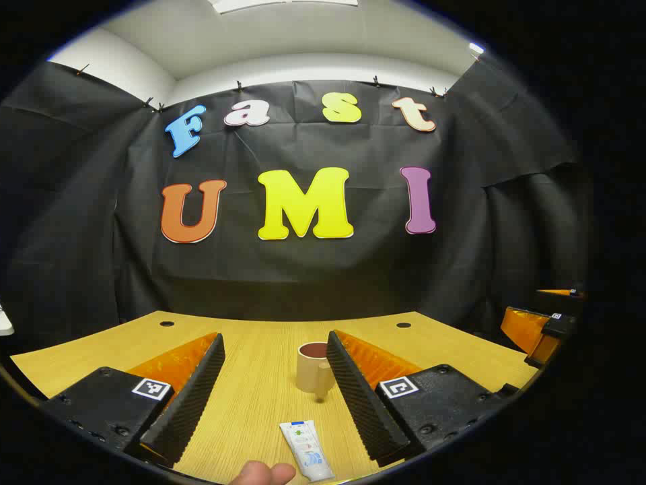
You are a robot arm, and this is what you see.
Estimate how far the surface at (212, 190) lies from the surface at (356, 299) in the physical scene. 77.4cm
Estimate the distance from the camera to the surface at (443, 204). 82.4cm
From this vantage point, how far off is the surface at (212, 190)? 77.8cm
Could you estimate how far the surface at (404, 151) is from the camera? 88.4cm
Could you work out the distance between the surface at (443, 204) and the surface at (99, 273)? 153.3cm
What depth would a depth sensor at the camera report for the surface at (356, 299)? 82.3cm
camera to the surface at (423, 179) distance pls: 84.5cm
